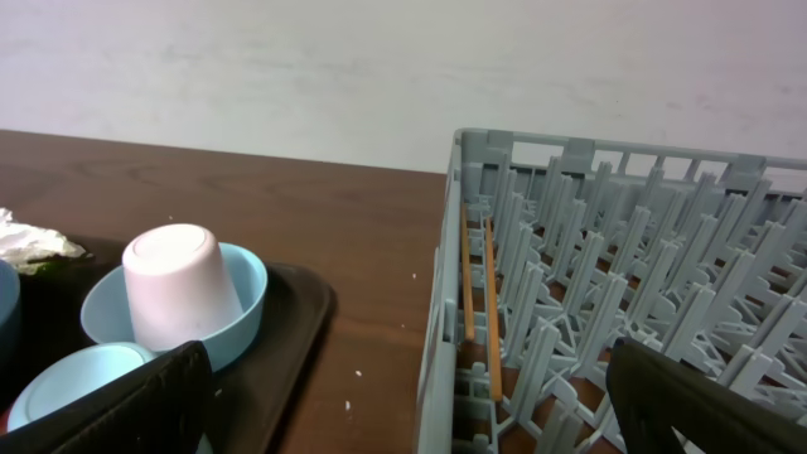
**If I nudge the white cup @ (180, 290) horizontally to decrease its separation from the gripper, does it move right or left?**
right

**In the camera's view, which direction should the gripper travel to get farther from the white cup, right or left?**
right

